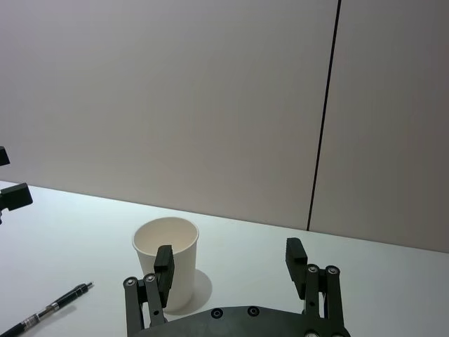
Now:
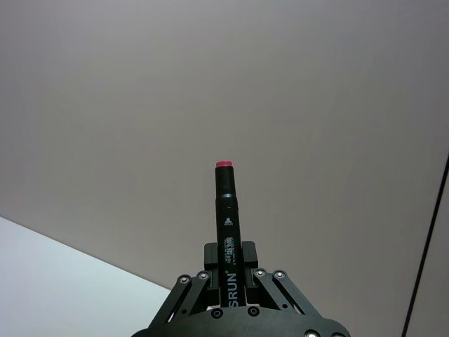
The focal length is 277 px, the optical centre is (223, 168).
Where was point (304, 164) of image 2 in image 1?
[236, 91]
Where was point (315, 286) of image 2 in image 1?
[257, 182]
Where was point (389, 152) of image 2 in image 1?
[295, 73]
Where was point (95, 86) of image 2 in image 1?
[40, 44]
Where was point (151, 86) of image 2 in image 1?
[94, 38]
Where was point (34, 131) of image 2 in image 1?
out of view
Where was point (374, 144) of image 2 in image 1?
[285, 69]
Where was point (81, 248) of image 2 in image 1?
[69, 191]
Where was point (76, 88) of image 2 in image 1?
[20, 47]
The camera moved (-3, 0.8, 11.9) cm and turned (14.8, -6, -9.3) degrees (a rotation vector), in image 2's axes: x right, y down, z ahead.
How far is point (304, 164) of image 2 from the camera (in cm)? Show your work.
In image 1: (236, 91)
Lens distortion: small
With the camera's turn undone = (236, 91) rotated by (-14.8, 6, 9.3) degrees = (271, 169)
Parallax in x = 271 - 304 = -33 px
Pixels from centre = 271 - 223 = 48 px
Depth = (focal length * move right - pixels from centre * move ahead) / parallax = (277 * (-3) - 48 * 11.9) / (-33) = (-831 - 571.2) / (-33) = -1402.2 / (-33) = 42.5 cm
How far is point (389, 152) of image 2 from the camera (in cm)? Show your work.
In image 1: (295, 73)
Lens distortion: small
With the camera's turn undone = (295, 73) rotated by (-14.8, 6, 9.3) degrees = (331, 161)
Parallax in x = 331 - 389 = -58 px
Pixels from centre = 331 - 223 = 108 px
Depth = (focal length * move right - pixels from centre * move ahead) / parallax = (277 * (-3) - 108 * 11.9) / (-58) = (-831 - 1285.2) / (-58) = -2116.2 / (-58) = 36.5 cm
